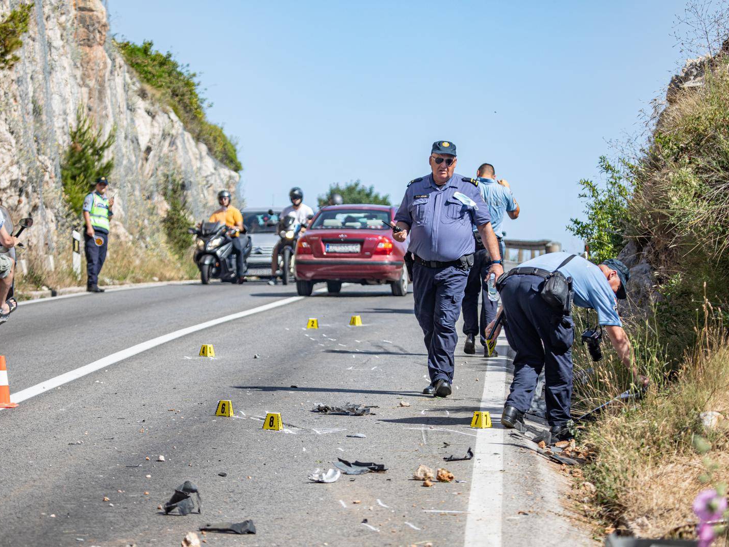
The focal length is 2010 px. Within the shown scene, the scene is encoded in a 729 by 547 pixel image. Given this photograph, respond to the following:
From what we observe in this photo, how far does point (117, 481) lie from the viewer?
449 inches

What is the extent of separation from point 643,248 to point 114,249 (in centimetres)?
3136

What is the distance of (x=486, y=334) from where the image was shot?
56.0 ft

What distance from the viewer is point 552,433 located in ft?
45.0

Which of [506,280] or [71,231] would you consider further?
[71,231]

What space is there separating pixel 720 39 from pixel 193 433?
9.50 metres

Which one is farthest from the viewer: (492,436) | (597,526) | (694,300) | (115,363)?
(115,363)

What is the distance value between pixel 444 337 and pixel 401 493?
5.97 meters

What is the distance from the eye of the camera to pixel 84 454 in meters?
12.7

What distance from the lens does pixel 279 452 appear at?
12.9 meters

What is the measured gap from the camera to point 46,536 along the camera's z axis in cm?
935

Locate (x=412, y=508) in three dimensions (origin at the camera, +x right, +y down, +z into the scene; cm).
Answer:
(25, 121, 1036)

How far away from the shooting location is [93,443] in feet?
43.7

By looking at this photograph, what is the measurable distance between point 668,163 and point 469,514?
28.0 feet

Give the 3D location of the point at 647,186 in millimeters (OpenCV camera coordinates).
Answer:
(2870, -887, 20353)

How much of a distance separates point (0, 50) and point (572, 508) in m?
27.5

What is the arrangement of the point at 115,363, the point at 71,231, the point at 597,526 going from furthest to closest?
1. the point at 71,231
2. the point at 115,363
3. the point at 597,526

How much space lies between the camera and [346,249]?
119ft

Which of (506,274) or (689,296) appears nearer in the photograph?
(506,274)

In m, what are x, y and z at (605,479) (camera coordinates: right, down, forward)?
(1.29, 1.10, 10.71)

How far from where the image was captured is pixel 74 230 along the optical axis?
42105 millimetres

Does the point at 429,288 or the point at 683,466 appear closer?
the point at 683,466

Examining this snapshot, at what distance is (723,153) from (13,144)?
28608mm
